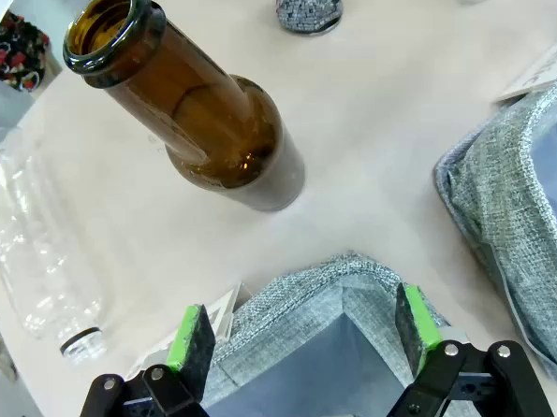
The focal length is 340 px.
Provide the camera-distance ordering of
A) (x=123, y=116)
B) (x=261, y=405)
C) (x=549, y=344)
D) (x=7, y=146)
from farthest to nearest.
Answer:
(x=7, y=146) → (x=123, y=116) → (x=261, y=405) → (x=549, y=344)

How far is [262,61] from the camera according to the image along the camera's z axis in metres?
0.266

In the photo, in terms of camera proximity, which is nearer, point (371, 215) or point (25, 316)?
point (371, 215)

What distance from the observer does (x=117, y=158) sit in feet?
0.925

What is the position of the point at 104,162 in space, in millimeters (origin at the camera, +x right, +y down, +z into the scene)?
(-161, -43, 285)

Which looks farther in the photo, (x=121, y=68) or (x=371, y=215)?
(x=371, y=215)

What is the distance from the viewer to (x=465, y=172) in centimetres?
19.3

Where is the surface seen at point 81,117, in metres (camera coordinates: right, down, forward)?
(-0.201, -0.093, 0.298)

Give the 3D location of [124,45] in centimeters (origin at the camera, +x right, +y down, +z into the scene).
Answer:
(-3.8, -4.0, 7.0)

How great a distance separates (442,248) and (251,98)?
0.173 m

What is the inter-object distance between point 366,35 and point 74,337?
14.95 inches

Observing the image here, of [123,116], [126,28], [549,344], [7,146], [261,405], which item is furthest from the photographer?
[7,146]

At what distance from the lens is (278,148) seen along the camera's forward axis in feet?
0.498

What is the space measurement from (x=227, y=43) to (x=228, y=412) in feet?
1.020

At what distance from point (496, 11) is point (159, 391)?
0.369 m

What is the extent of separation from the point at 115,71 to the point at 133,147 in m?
0.222

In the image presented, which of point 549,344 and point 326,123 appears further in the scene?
point 326,123

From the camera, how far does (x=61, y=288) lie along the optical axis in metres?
0.280

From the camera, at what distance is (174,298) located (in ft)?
0.843

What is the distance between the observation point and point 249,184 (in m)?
0.151

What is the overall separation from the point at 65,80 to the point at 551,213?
1.425 ft

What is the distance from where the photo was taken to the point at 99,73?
2.94 inches

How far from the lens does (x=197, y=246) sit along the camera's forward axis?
25.8 centimetres
